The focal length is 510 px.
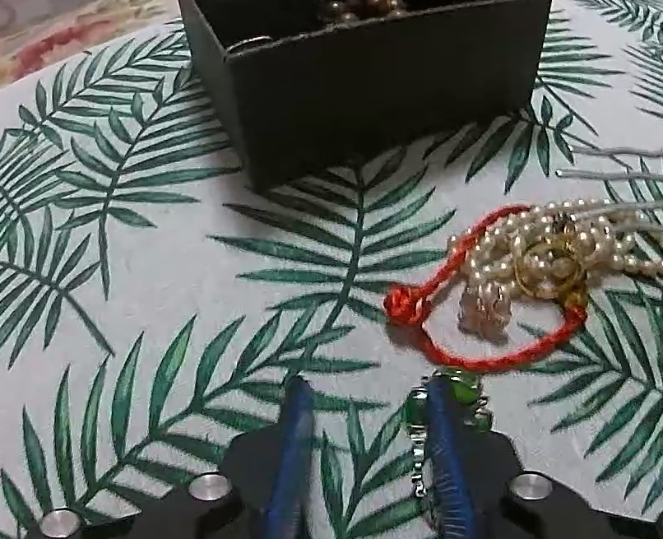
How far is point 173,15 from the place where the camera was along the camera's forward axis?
3.221 ft

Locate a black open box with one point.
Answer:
[364,52]

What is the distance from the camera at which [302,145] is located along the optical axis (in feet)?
0.562

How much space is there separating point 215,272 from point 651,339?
0.140 m

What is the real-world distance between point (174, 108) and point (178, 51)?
0.062m

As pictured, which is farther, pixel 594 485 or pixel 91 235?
pixel 91 235

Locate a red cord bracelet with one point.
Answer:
[455, 315]

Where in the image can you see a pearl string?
(570, 249)

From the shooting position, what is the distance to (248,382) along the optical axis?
0.136 meters

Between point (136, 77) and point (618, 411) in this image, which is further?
point (136, 77)

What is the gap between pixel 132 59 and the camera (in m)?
0.256

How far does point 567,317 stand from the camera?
0.139 meters

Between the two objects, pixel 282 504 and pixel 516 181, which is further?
pixel 516 181

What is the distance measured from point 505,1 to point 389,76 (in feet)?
0.170

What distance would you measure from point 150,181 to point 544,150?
15.9cm

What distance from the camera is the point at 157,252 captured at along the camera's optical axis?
16.7 centimetres

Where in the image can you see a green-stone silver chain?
(422, 414)

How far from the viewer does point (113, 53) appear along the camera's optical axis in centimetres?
26.1

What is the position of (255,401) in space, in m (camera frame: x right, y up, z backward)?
(-0.021, -0.036, -0.132)

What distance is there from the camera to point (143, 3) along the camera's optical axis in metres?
1.043

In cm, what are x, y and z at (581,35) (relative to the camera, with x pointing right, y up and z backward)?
(14.7, 14.1, -25.3)
